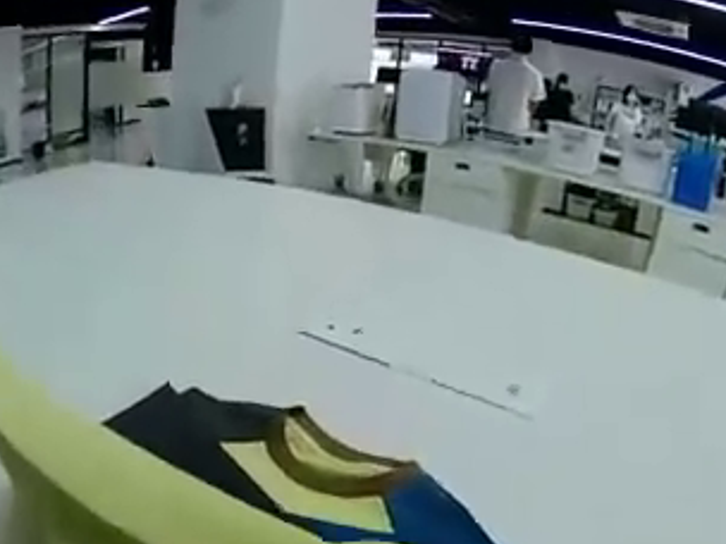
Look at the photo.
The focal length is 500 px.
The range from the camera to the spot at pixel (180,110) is 317 centimeters.
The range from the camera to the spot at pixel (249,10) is 273 centimeters.
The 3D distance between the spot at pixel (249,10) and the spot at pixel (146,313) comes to 270 centimeters.
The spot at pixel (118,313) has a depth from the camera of 62 centimeters.
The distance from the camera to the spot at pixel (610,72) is 562 centimeters.
